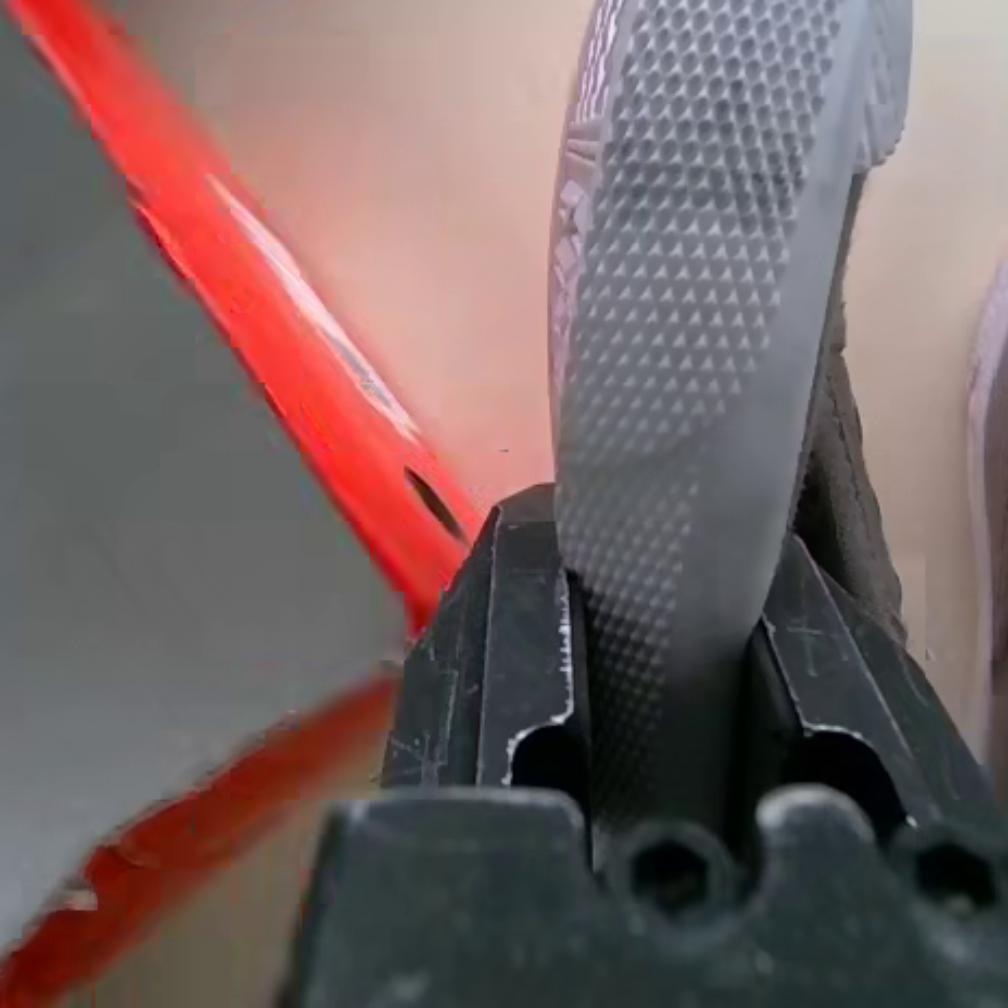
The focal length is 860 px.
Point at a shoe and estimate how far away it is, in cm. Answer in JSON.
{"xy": [739, 90], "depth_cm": 6.1}
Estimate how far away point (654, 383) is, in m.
0.063
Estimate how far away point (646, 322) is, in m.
0.063
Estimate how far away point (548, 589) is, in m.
0.067
